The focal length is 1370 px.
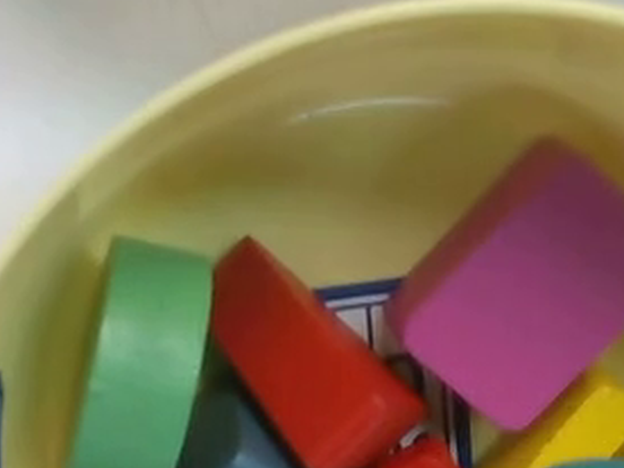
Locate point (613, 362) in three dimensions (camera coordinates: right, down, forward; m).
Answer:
(0.040, 0.018, 0.189)

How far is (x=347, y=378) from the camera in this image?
167 mm

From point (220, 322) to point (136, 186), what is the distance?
0.02 metres

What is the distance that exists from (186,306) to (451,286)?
0.04m

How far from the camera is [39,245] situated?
5.87 inches

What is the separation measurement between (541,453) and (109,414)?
5.7 centimetres

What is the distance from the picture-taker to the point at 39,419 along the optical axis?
17.5cm

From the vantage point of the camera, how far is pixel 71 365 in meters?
0.18

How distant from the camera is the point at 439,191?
0.600ft

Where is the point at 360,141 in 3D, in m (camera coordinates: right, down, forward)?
(0.006, -0.012, 0.179)

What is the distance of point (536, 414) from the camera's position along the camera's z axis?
178mm

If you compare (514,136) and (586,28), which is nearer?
(586,28)

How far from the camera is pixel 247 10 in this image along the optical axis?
177 mm

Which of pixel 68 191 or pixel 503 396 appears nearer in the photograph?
pixel 68 191

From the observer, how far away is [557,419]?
0.18 meters

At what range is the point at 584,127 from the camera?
6.81 inches

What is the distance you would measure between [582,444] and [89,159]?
7.9 centimetres

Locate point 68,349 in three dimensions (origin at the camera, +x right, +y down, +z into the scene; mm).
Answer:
(-32, 15, 177)

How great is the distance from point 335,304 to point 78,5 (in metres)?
0.05

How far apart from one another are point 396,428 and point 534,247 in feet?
0.09

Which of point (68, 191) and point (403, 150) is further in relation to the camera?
point (403, 150)
